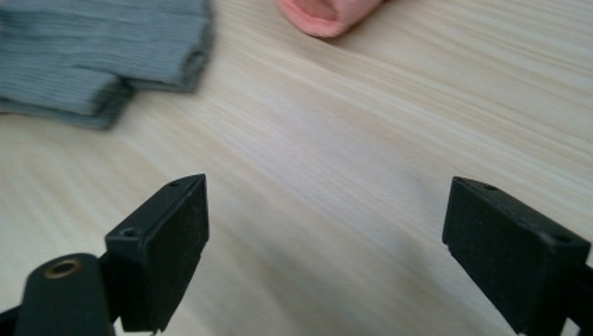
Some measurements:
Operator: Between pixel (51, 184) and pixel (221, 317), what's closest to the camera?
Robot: pixel (221, 317)
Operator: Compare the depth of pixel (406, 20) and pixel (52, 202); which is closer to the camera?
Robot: pixel (52, 202)
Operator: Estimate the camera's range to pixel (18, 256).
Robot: 13.0 cm
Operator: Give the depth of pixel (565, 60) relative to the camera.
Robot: 15.3 cm
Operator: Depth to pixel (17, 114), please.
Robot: 16.9 cm
